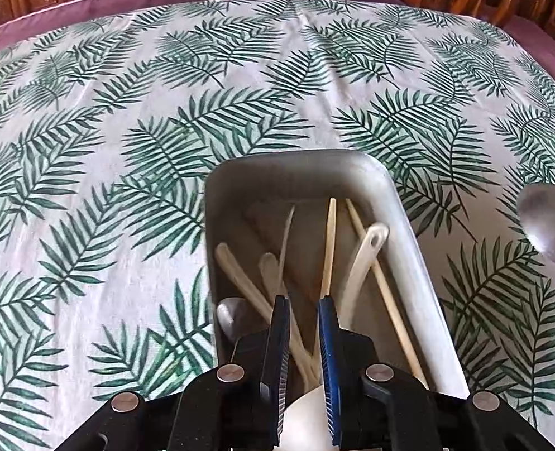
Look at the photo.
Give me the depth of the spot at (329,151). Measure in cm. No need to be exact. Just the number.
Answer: 23
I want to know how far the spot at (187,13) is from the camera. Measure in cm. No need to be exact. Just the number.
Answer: 48
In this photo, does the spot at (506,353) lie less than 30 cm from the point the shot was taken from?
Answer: yes
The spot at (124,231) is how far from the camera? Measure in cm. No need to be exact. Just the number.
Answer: 25
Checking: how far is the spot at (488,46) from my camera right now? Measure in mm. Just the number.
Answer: 496
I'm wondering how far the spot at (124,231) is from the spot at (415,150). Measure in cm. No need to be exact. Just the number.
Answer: 28
